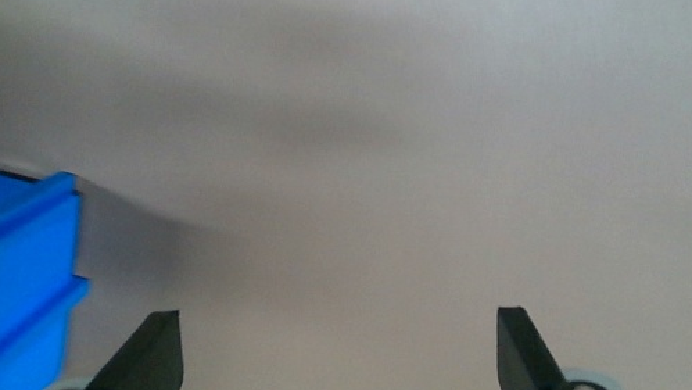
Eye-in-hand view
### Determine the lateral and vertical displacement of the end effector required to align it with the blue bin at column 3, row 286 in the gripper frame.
left: 30.2 cm; down: 11.2 cm

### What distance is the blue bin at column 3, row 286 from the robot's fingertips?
42.7 cm

